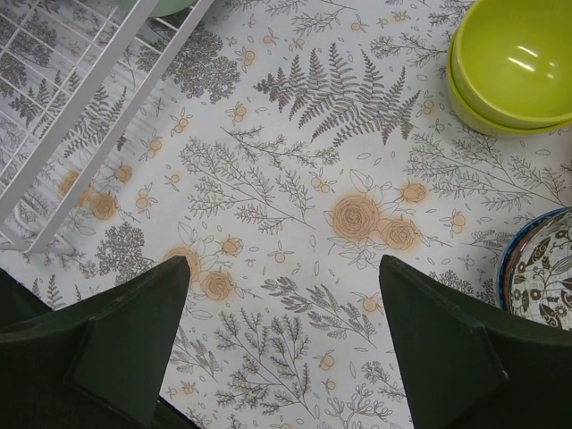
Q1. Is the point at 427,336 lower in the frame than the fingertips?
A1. Yep.

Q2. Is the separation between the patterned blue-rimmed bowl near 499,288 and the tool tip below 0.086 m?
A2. nope

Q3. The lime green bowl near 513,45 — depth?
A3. The camera is 0.278 m from the lime green bowl near 513,45.

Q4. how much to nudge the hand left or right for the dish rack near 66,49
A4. 0.248 m left to line up with the dish rack near 66,49.

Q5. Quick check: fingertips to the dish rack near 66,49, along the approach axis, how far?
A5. I'd say 0.315 m.

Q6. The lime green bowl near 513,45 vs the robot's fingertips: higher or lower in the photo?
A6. In the photo, the lime green bowl near 513,45 appears higher than the robot's fingertips.

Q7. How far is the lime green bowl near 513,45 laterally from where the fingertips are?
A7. It's 0.182 m right.

